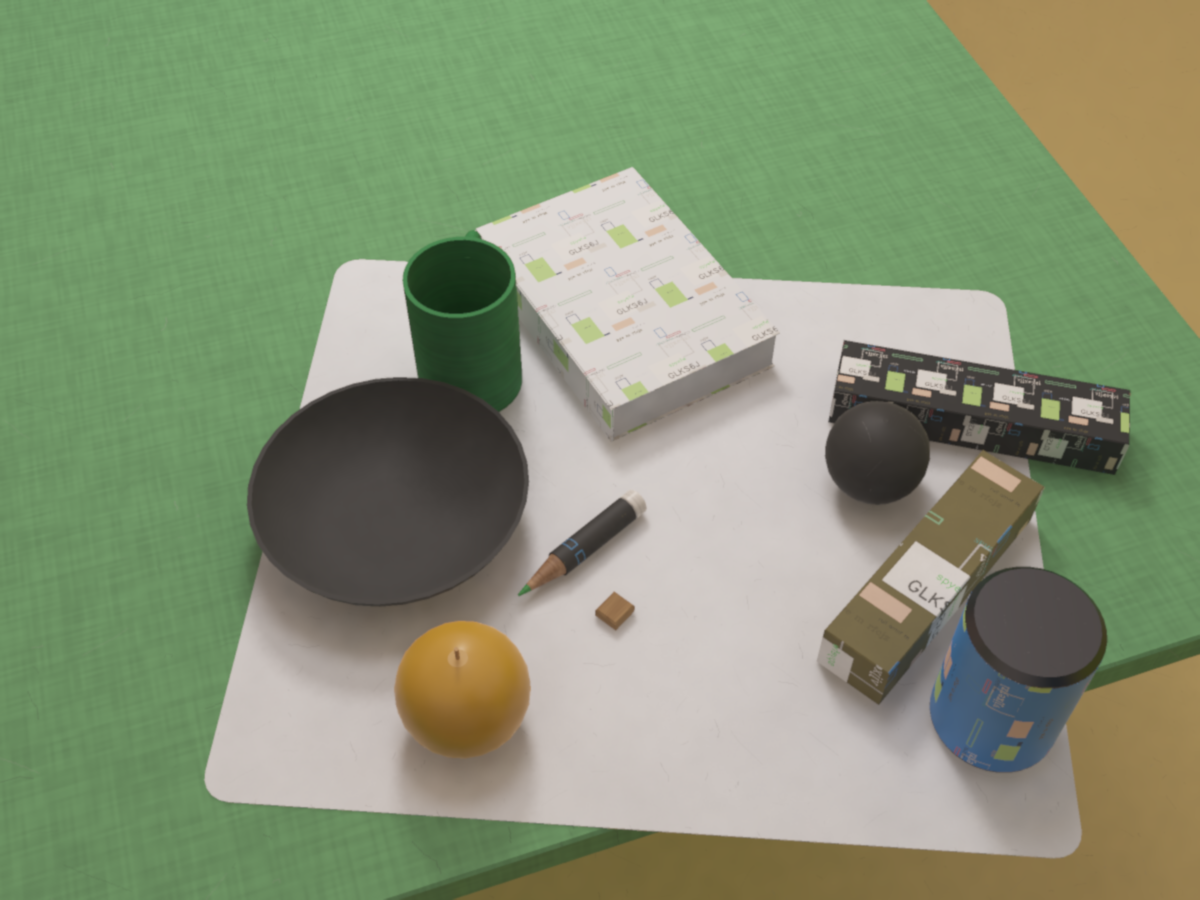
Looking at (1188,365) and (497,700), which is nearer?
(497,700)

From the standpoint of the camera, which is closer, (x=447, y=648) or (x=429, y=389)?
(x=447, y=648)

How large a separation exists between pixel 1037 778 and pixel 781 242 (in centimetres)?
45.2

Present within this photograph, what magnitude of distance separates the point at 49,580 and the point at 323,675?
0.194 metres

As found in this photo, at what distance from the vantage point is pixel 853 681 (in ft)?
2.726

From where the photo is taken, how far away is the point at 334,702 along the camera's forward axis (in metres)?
0.830

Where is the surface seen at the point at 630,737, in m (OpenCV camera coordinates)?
(0.018, 0.168, 0.816)

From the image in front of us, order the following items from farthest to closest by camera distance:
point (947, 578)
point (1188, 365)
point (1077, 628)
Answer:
point (1188, 365)
point (947, 578)
point (1077, 628)

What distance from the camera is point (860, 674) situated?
820mm

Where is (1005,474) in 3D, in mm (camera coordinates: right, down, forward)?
(256, 15, 885)

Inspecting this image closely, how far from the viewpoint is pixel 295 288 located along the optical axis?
1039 millimetres

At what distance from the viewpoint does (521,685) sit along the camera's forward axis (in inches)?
30.68

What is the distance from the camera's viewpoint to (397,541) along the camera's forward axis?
2.938 feet

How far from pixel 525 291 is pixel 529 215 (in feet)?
0.255

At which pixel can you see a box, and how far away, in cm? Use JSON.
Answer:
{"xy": [928, 577], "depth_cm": 83.8}

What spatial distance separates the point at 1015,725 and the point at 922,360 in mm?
286

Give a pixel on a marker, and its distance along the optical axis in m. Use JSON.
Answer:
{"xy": [588, 539], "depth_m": 0.881}

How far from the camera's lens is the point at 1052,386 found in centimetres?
93.5

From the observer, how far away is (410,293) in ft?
2.930
